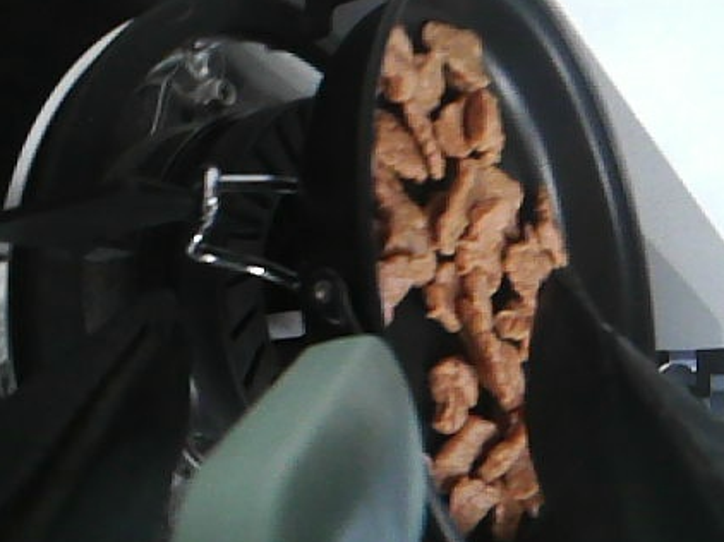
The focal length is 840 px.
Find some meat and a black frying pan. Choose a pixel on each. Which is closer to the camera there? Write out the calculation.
Meat: at (455, 390), depth: about 20.6 cm
Black frying pan: at (561, 150), depth: about 28.3 cm
Comparison: 20.6 < 28.3
Closer to the camera: meat
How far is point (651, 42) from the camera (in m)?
0.563
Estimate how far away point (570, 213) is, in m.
0.287
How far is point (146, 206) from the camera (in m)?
0.148
